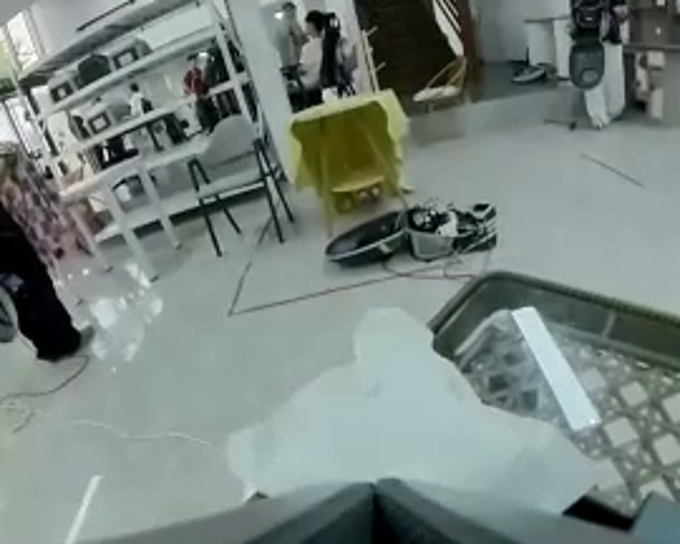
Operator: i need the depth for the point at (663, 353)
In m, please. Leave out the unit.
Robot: 0.28
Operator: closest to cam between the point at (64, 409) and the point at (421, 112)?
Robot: point at (64, 409)
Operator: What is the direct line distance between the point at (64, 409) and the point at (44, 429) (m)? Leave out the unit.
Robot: 0.13
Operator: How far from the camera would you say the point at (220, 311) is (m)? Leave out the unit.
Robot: 1.87
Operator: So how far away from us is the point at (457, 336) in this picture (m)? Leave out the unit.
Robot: 0.39
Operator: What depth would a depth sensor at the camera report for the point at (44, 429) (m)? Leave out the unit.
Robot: 1.46
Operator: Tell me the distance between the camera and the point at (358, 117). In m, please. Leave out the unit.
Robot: 1.90
